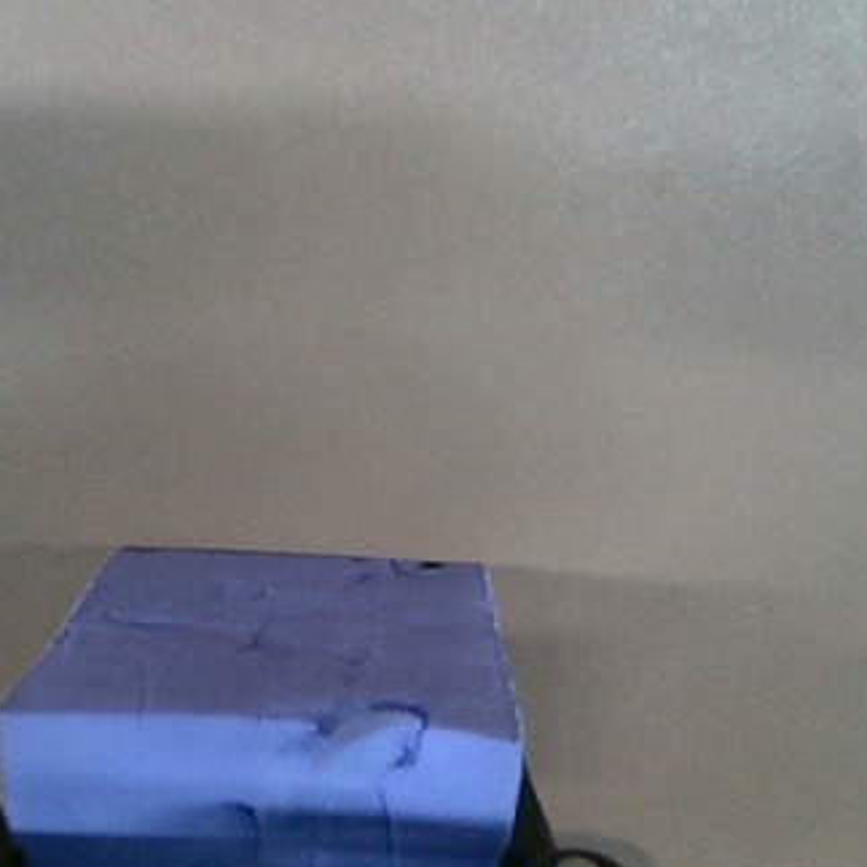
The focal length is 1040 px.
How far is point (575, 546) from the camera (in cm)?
17.0
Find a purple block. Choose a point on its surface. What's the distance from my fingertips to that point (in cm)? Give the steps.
Where the fingertips would meet: pixel (281, 768), depth ≈ 16.4 cm
Purple block: pixel (264, 750), depth ≈ 11.7 cm
Ahead = object depth − fingertip depth = 11.7 − 16.4 = -4.7 cm
Right of the fingertips ≈ 0.1 cm
Down from the fingertips ≈ -1.9 cm
Total distance = √(ahead² + right² + down²) = √((-4.7)² + 0.1² + (-1.9)²) = 5.1 cm
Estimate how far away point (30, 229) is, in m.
0.160
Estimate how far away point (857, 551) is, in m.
0.169
